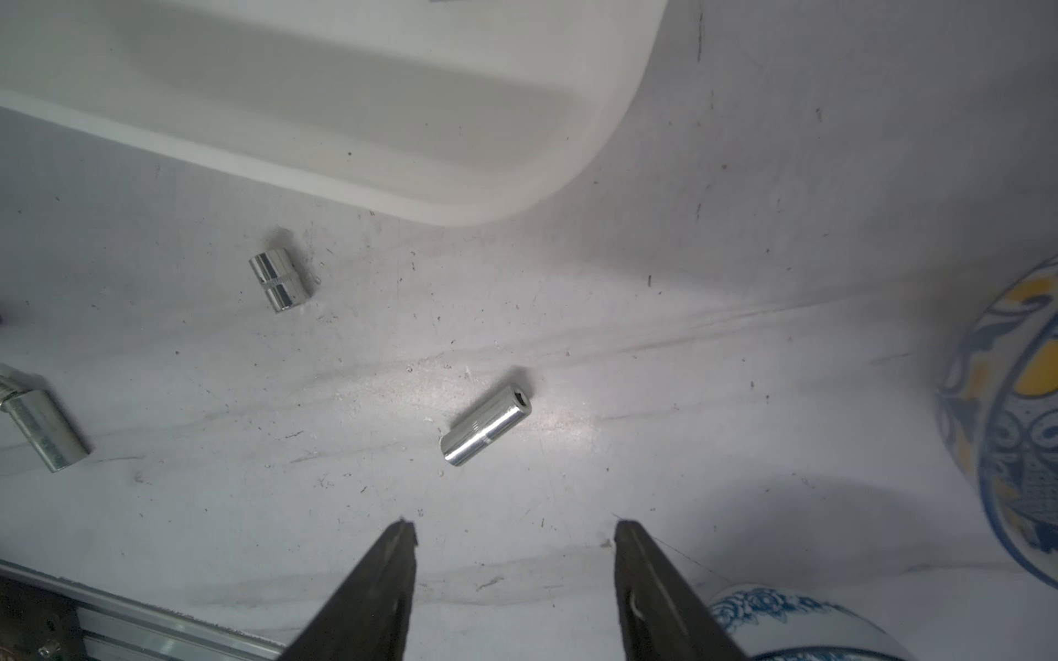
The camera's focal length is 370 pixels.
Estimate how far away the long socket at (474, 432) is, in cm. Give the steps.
Actual size ~ 5.2 cm
Edges: (444, 456), (525, 394)
Size in the image = sqrt((525 - 444)**2 + (456 - 394)**2) = 102 px
Distance = focal length * actual size / size in the image = 370 * 5.2 / 102 = 18.9 cm
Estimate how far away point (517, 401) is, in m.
0.178
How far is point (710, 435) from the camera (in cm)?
17.7
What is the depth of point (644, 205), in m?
0.154
